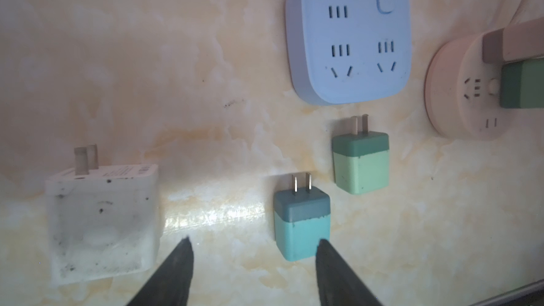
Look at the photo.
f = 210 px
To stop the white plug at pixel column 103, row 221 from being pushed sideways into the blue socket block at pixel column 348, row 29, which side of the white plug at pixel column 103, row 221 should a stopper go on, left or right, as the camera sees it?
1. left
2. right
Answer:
2
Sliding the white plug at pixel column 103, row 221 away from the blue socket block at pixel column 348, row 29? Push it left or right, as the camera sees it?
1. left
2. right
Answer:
1
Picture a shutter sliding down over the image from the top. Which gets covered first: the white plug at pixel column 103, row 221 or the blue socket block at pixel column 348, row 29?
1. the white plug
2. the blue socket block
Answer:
2
